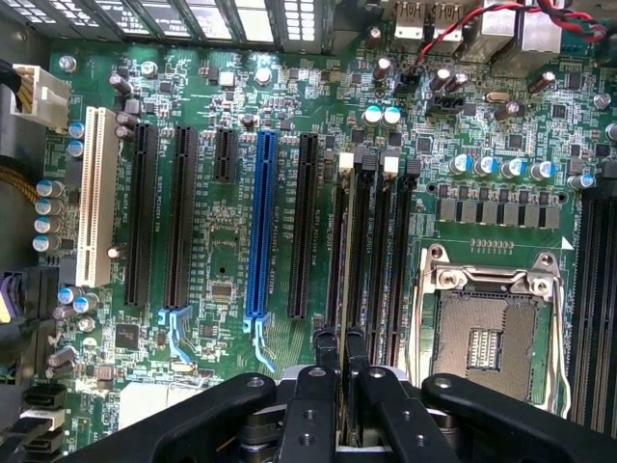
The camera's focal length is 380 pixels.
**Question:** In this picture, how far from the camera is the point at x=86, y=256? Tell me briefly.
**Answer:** It's 17.9cm away.

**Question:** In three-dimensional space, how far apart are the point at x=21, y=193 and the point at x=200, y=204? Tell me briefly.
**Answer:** That's roughly 8.7cm.

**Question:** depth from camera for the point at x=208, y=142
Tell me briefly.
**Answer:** The camera is 19.2cm from the point at x=208, y=142.

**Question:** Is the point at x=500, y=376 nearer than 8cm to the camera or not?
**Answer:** Nope.

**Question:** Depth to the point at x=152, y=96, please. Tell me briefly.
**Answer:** It's about 19.2cm away.

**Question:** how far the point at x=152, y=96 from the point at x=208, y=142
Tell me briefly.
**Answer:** ~3.7cm

